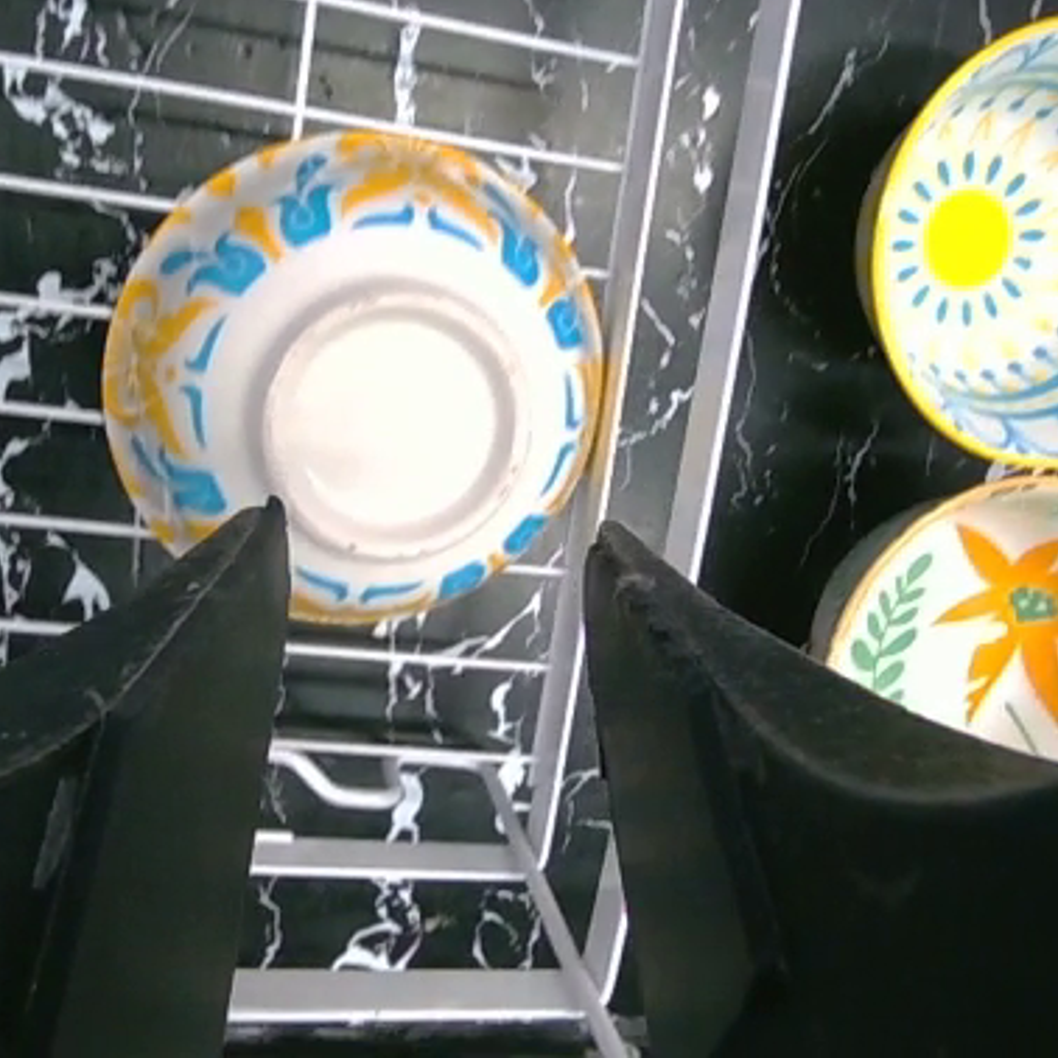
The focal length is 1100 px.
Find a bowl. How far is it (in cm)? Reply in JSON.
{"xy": [356, 331], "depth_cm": 21.6}
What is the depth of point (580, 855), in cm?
35.9
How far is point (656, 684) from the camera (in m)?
0.095
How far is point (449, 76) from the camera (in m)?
0.307
